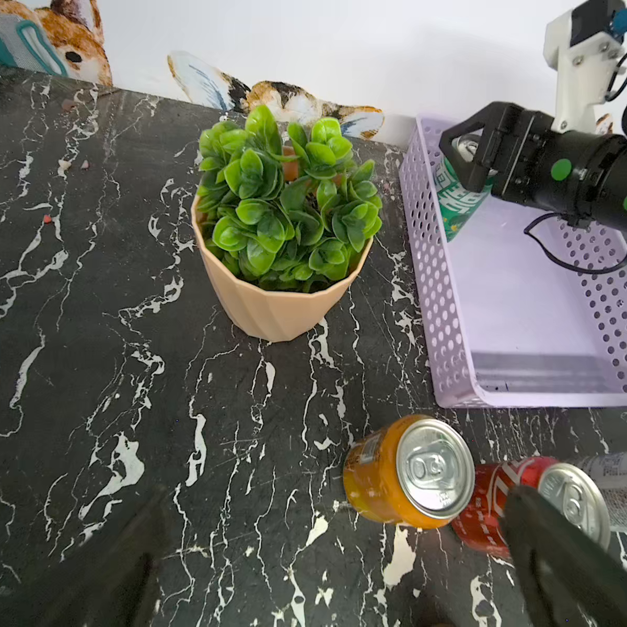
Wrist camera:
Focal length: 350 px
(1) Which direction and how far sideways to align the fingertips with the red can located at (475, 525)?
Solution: 10.7 cm to the right
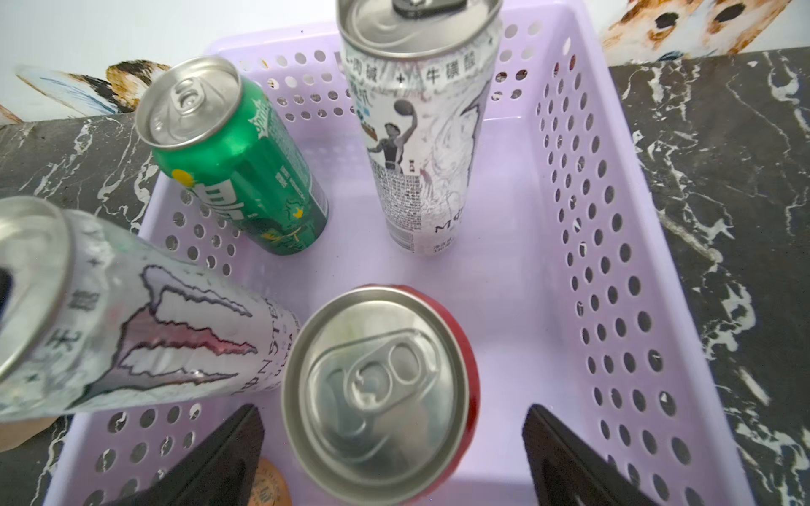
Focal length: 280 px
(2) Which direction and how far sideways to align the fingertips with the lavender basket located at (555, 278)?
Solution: 11.1 cm to the right
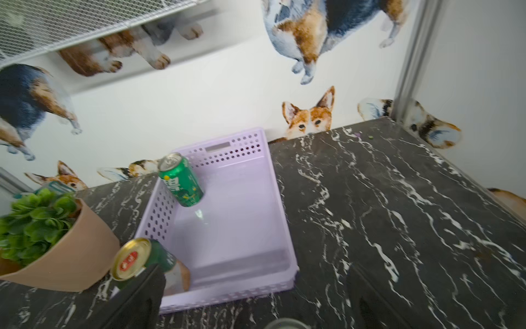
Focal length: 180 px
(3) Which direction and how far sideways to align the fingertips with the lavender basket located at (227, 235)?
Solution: 5.8 cm to the left
